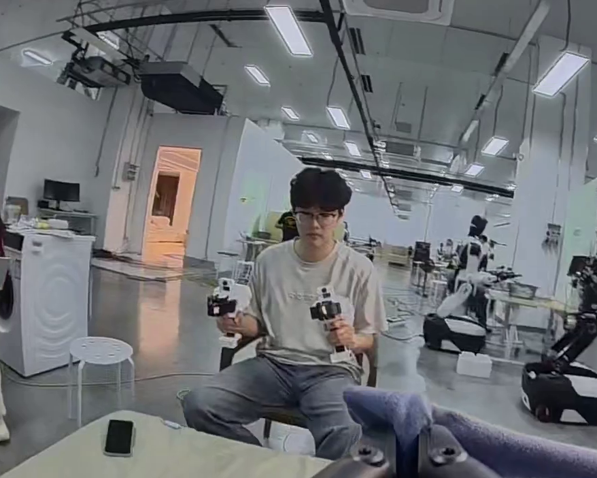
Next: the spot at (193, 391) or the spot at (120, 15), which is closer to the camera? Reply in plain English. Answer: The spot at (193, 391) is in front.
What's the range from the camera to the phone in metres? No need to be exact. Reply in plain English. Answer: It's roughly 0.9 meters from the lens.
